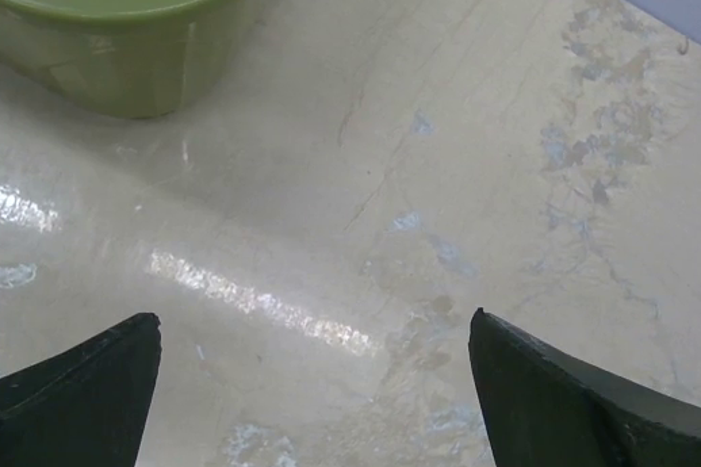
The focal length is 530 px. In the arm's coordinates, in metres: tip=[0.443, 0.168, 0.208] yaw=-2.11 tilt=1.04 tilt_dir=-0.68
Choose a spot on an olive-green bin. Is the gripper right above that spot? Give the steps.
Olive-green bin: pixel (134, 56)
Going straight down, the gripper lands at: (241, 332)
Gap right in the picture ≈ -0.059 m
Gap up in the picture ≈ 0.109 m
Picture right, in the arm's axes = (cos(yaw), sin(yaw)) = (cos(-2.11), sin(-2.11)) = (-0.513, -0.858)
Picture up, in the arm's axes = (-sin(yaw), cos(yaw)) = (0.858, -0.513)
Move = gap right × picture right + gap up × picture up = -0.059 × (-0.513, -0.858) + 0.109 × (0.858, -0.513) = (0.124, -0.005) m
New position = tip + move = (0.443, 0.168) + (0.124, -0.005) = (0.567, 0.163) m
Length of the move = √(0.124² + (-0.005)²) = 0.124 m
Lined up (within 0.02 m)? 0.124 ≥ 0.02, so no
